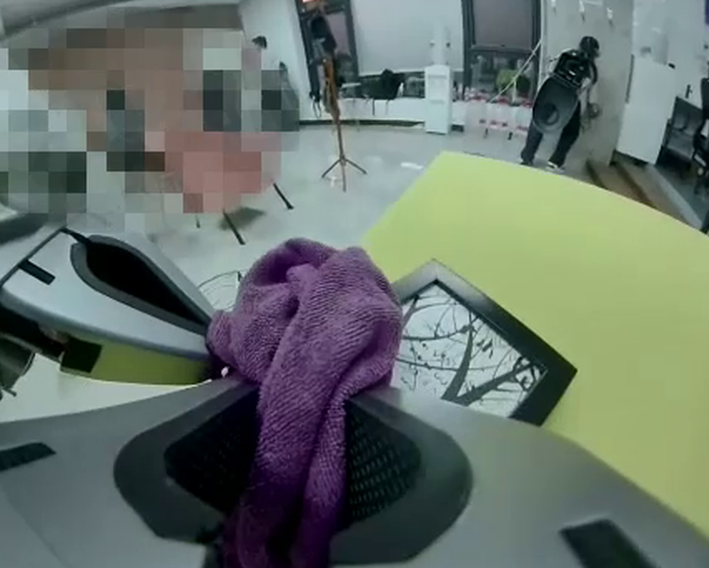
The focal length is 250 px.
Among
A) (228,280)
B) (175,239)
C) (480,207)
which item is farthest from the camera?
(175,239)

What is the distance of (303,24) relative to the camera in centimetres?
285.9

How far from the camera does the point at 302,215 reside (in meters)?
1.770

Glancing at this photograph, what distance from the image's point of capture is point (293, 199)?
1.957 metres

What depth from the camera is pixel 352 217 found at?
171.1cm

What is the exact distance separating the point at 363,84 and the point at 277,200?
109.00 inches

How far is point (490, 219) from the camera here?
258 mm

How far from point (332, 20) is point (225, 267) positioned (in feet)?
14.020

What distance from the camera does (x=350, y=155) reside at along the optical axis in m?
2.569

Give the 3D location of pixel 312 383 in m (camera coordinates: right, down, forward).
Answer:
(-0.014, 0.035, 0.084)

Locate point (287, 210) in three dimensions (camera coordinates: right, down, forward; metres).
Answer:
(-0.506, -0.562, 1.824)

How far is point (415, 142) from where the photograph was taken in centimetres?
277.9

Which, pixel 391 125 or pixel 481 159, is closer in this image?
pixel 481 159

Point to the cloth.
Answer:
(307, 328)

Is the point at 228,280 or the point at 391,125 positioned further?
the point at 391,125

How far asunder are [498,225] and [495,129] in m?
3.472

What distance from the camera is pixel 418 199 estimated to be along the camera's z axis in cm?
29.3

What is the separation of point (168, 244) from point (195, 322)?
80.77 inches
